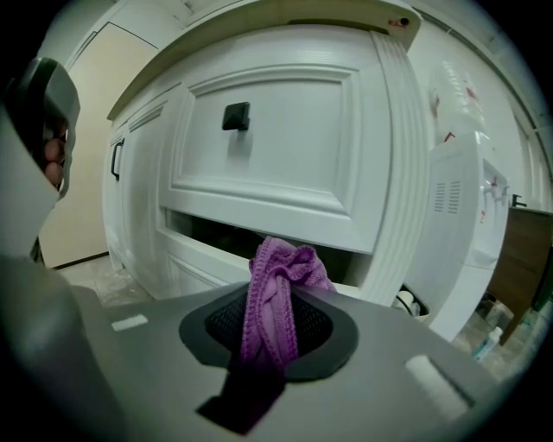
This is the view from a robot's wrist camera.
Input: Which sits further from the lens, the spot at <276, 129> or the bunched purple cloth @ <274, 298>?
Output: spot at <276, 129>
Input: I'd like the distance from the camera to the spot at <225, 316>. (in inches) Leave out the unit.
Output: 2.5
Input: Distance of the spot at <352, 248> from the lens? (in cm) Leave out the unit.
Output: 11.0
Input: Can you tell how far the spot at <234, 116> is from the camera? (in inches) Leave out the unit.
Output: 4.3
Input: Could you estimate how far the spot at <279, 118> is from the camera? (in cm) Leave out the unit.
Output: 11.6
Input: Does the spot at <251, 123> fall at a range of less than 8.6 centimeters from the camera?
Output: nope
